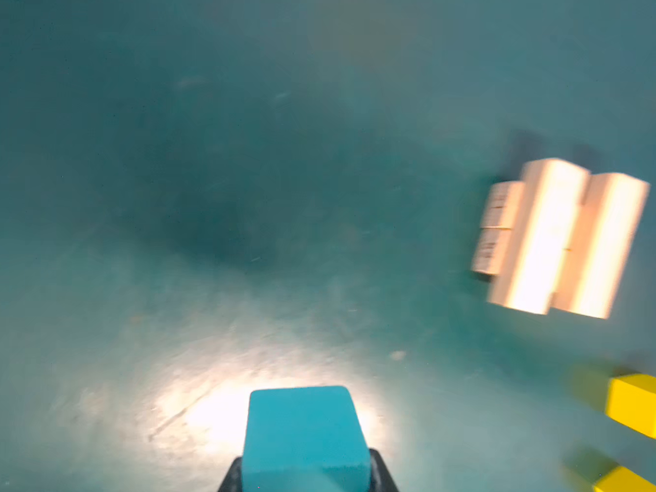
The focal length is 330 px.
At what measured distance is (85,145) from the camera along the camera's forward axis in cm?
14.1

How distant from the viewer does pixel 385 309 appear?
0.19 meters

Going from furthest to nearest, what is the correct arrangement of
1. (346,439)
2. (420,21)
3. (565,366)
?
(565,366)
(420,21)
(346,439)

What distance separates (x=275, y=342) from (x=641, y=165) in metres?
0.27

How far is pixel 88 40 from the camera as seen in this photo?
5.49 inches

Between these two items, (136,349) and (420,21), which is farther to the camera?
(420,21)

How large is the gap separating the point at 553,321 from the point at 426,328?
0.10m

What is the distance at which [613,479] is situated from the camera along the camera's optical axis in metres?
0.26

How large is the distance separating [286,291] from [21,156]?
0.425 ft

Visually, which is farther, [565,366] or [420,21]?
[565,366]

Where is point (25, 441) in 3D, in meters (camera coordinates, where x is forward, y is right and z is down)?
(0.138, -0.147, 0.088)

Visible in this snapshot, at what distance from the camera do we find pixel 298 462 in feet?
0.24

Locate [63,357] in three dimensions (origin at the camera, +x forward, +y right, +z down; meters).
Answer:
(0.142, -0.126, 0.049)

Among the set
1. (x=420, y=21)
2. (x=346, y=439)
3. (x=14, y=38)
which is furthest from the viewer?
(x=420, y=21)

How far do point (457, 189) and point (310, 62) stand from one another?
0.10 m

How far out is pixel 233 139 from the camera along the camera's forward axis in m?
0.16

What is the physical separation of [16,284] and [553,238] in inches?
10.51

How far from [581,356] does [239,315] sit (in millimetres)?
244

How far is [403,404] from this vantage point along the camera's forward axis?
0.20m

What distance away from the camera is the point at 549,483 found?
0.25 meters

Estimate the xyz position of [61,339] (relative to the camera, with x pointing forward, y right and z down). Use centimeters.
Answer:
(14.1, -12.6, 4.1)

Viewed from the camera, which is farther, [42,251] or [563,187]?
[563,187]

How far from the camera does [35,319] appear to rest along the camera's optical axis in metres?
0.14
